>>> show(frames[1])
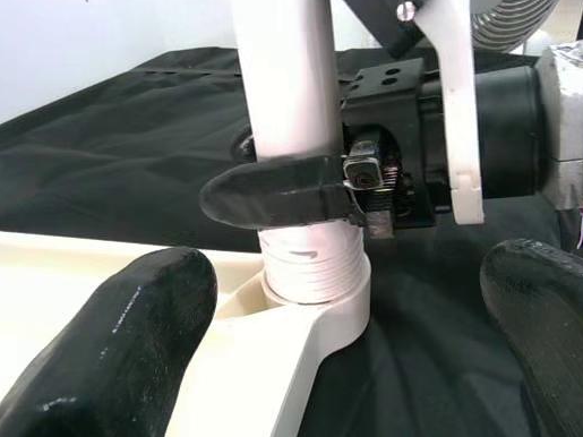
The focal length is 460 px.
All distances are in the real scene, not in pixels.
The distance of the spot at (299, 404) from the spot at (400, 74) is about 153mm.
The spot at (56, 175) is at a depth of 472mm.
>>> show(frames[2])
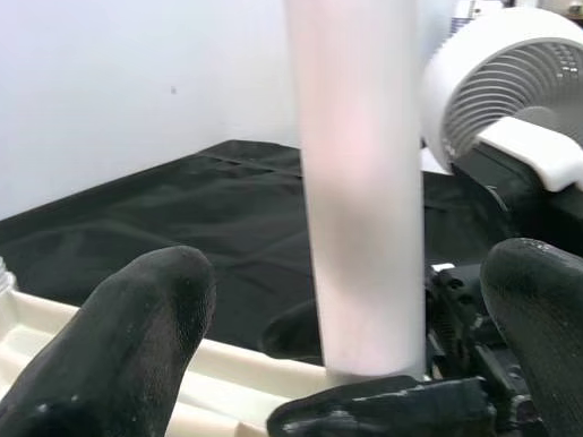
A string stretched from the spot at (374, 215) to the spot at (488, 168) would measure 72mm.
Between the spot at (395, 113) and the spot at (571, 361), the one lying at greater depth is the spot at (395, 113).
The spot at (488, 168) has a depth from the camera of 180mm.
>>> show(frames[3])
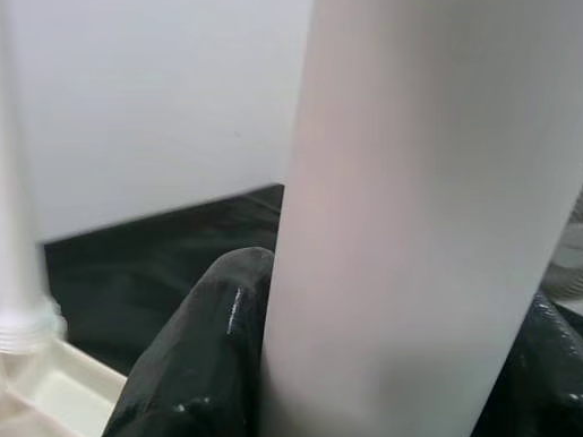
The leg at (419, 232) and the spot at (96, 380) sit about 427mm from each other.
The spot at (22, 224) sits 476mm from the camera.
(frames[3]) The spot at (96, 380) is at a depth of 410mm.
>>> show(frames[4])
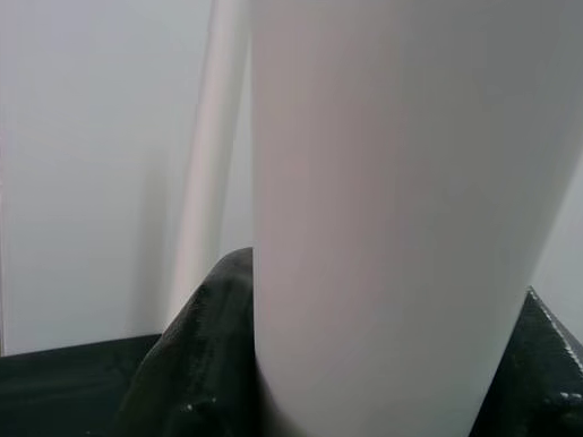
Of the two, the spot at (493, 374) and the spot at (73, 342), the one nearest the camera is the spot at (493, 374).
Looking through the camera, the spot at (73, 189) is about 421mm away.
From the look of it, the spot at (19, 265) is 416mm from the camera.
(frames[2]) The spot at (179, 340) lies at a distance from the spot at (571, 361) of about 66mm.
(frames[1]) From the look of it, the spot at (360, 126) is 176mm from the camera.
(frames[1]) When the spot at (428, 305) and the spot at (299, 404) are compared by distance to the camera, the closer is the spot at (299, 404).
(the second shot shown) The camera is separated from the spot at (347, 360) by 152mm.
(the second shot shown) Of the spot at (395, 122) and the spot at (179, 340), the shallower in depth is the spot at (179, 340).
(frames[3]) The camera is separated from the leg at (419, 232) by 52mm.
